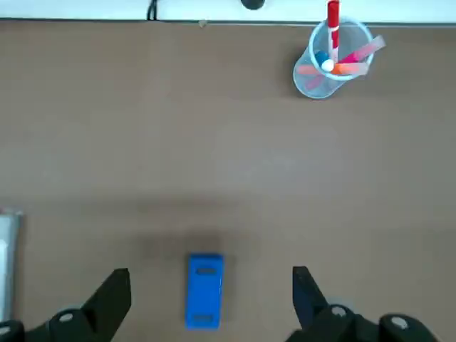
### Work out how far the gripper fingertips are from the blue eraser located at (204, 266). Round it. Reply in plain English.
That's about 28 centimetres.

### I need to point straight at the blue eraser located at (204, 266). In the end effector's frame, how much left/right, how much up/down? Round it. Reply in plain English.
The gripper should go 3 centimetres left and 12 centimetres down.

